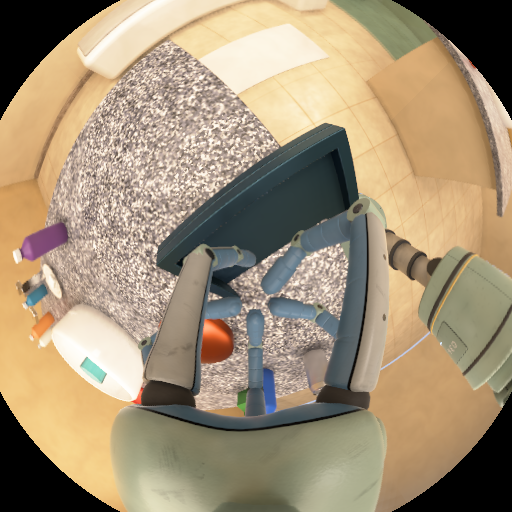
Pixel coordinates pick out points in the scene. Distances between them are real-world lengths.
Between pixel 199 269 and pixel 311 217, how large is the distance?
218 mm

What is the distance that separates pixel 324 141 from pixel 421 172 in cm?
157.7

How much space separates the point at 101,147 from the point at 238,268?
1.203 ft

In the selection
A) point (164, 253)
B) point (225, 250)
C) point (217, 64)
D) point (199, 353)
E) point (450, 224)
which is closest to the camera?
point (199, 353)

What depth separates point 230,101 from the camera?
0.19 m

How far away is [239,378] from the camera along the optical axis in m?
0.45

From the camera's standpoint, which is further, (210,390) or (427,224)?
(427,224)

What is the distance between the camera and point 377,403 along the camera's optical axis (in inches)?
66.81

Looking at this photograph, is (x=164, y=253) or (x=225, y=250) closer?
(x=225, y=250)

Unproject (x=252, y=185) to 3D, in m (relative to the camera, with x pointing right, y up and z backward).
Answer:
(-0.004, 0.070, -0.165)

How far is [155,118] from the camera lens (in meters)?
0.19

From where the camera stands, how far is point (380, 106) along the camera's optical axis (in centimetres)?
75.2

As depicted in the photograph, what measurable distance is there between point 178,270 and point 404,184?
167.4 centimetres

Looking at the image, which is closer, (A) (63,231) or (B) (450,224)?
(A) (63,231)

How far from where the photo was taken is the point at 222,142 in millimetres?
216

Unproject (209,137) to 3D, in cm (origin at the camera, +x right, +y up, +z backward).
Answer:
(-6.9, 17.6, -21.2)

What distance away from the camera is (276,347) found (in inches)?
15.04

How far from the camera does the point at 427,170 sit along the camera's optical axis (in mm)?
773

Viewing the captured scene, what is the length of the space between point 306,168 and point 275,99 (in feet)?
3.63

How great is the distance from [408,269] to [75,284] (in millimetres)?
1129

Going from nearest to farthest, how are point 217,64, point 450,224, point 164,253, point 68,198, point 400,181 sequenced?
point 164,253 < point 68,198 < point 217,64 < point 400,181 < point 450,224

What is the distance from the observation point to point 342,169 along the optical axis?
179mm

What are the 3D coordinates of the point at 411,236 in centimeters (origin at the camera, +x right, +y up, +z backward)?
(146.4, 18.4, -117.8)
